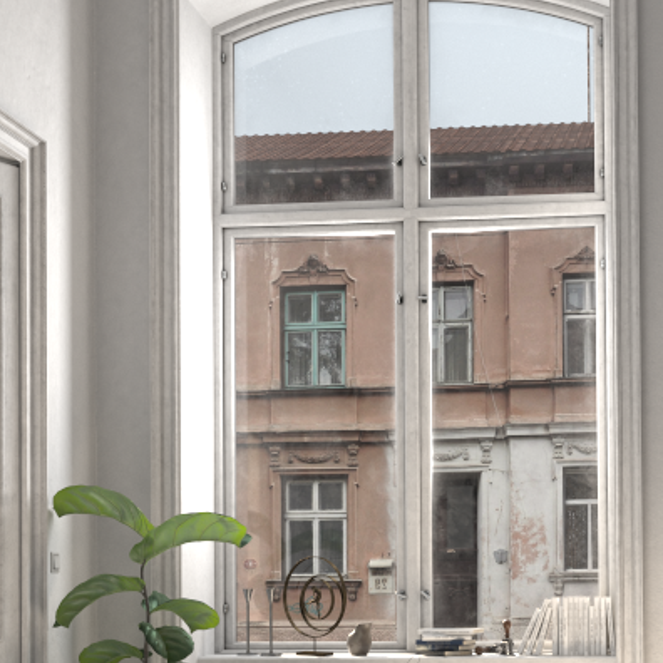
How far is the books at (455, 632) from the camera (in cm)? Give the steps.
Opposite edges: (418, 632), (484, 632)
Actual span ≈ 28.4 cm
Span in pixels = 484 - 418 = 66 px
Focal length ≈ 1480 px
Depth = focal length × actual span / span in pixels = 1480 × 28.4 / 66 = 636.8 cm
